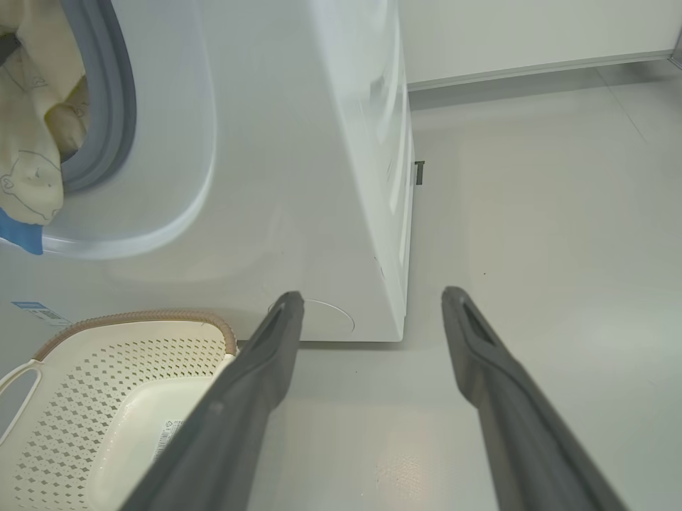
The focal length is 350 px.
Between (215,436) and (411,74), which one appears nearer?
(215,436)

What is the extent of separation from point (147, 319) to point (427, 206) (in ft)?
1.567

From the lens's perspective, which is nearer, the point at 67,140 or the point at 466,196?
the point at 67,140

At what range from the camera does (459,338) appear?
8.6 centimetres

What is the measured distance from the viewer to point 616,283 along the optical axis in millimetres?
454

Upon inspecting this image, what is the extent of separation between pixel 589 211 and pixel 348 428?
507 mm

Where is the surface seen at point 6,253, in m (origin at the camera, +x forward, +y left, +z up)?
(0.436, 0.400, 0.002)

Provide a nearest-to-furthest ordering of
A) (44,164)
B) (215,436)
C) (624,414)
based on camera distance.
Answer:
(215,436)
(44,164)
(624,414)

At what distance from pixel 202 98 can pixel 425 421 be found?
15.78 inches

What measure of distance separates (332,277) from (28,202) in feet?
0.920

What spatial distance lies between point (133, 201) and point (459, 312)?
35.5 cm

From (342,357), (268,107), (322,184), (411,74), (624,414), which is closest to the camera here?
(268,107)

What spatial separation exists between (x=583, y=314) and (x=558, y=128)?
0.448m

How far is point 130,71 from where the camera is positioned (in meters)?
0.247

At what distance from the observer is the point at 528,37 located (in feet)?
2.174

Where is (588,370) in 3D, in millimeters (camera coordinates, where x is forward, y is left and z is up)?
(397, -302, -141)

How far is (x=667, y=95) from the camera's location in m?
0.667

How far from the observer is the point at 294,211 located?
295mm

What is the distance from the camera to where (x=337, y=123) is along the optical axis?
0.740ft

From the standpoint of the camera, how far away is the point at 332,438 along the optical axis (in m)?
0.430

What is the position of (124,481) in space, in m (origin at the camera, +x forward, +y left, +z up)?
(0.463, 0.279, -0.292)

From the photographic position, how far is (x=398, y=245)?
1.438ft
